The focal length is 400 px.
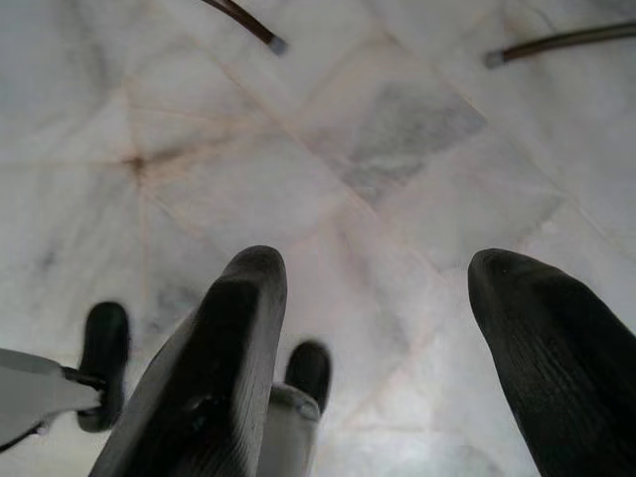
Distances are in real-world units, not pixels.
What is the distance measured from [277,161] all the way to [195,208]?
0.16 meters

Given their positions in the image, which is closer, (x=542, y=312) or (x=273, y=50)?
(x=542, y=312)

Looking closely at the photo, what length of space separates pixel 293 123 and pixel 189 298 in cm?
34.4

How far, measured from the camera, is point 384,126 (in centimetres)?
68.8

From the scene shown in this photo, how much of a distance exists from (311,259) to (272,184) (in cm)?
14.4

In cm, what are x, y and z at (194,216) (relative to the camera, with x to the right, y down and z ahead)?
(-21.1, -3.2, 67.0)

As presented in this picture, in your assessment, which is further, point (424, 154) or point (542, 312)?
point (424, 154)

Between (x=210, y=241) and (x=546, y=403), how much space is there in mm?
638

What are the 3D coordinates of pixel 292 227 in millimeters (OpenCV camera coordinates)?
(-46, -13, 667)

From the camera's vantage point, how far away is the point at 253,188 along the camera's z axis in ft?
2.22

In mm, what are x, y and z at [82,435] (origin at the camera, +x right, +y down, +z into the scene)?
(-382, 323, 638)

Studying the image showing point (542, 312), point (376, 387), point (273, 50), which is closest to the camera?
point (542, 312)

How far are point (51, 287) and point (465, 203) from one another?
0.71 metres

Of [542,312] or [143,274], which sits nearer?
[542,312]

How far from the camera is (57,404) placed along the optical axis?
453 millimetres

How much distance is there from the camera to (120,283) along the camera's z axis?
2.162ft

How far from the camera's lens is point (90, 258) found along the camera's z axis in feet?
2.18

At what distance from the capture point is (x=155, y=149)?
687 millimetres

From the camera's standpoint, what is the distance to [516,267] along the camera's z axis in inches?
3.26

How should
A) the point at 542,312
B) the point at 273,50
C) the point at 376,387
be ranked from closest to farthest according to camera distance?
the point at 542,312, the point at 376,387, the point at 273,50

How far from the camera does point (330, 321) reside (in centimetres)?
64.6

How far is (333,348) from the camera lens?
641 mm

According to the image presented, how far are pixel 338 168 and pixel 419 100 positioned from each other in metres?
0.19
